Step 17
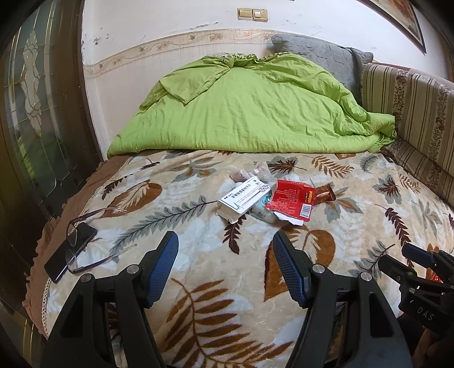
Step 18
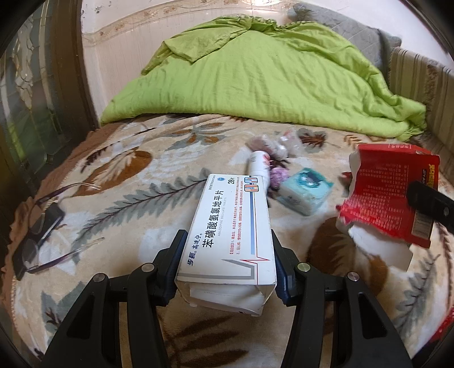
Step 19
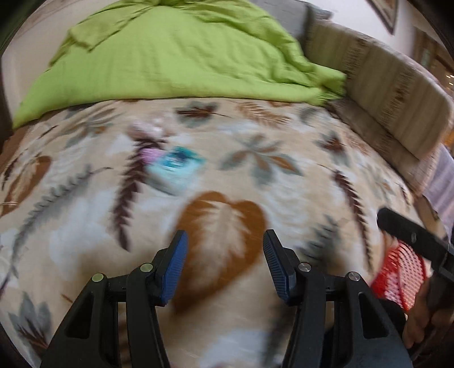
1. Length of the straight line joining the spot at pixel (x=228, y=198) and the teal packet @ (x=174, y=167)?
They're about 8.5 cm apart.
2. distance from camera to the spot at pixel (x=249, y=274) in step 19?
Looks like 17.1 cm.
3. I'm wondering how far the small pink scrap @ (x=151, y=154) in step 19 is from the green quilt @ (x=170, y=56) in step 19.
That's roughly 36.0 cm.
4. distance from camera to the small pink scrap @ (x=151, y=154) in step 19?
The depth is 23.4 cm.
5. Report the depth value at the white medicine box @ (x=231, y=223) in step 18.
Looks like 10.7 cm.
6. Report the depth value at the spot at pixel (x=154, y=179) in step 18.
It's about 25.2 cm away.
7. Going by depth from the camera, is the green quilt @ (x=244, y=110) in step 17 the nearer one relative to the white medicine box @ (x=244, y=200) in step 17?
No
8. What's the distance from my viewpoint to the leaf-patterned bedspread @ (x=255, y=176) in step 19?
Looks like 27.7 cm.
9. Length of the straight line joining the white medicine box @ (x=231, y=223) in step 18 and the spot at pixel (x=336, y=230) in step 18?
Approximately 14.7 cm.
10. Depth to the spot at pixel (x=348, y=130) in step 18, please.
Estimated at 41.8 cm.
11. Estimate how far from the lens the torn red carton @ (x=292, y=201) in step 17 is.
The camera is 31.7 cm from the torn red carton @ (x=292, y=201) in step 17.
